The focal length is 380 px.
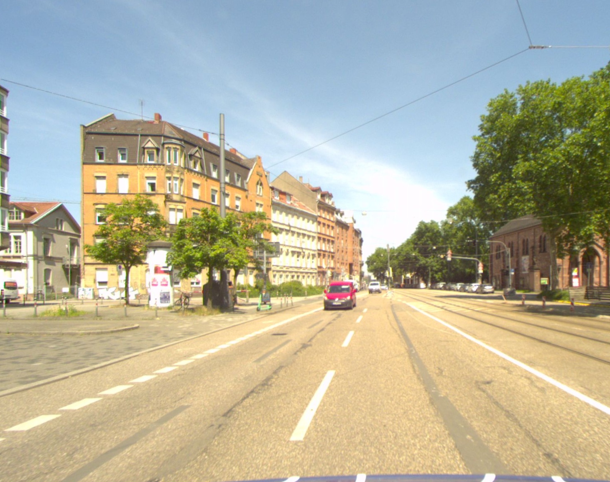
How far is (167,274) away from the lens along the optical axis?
79.1 ft

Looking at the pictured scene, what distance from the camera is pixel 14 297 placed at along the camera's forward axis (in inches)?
1679

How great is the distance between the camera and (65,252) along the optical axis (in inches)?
2013

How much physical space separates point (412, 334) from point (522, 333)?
11.3 feet

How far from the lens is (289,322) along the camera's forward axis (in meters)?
17.3

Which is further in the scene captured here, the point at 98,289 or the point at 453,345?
the point at 98,289

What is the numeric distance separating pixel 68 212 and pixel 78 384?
50.8 m

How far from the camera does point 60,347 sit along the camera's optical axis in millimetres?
11928

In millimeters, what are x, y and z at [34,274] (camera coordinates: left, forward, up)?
(28404, 45918, -4005)

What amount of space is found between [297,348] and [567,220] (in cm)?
2867

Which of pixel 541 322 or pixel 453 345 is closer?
pixel 453 345

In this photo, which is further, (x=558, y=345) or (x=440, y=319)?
(x=440, y=319)

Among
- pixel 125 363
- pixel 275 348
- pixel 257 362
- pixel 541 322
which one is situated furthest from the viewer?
pixel 541 322

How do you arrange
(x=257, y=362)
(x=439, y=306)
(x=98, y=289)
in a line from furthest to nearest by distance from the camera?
(x=98, y=289)
(x=439, y=306)
(x=257, y=362)

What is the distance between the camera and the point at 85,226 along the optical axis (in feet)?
151

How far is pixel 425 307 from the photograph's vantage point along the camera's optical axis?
22.7 metres

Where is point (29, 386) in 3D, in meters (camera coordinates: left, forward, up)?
(4.87, 7.47, -2.68)

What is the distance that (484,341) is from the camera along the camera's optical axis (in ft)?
31.9

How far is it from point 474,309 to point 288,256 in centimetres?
4664

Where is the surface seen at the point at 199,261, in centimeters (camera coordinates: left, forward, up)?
(519, 2070, -116)

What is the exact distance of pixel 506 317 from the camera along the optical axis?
15731 millimetres

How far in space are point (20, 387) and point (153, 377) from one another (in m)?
2.14

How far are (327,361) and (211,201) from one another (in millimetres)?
44663
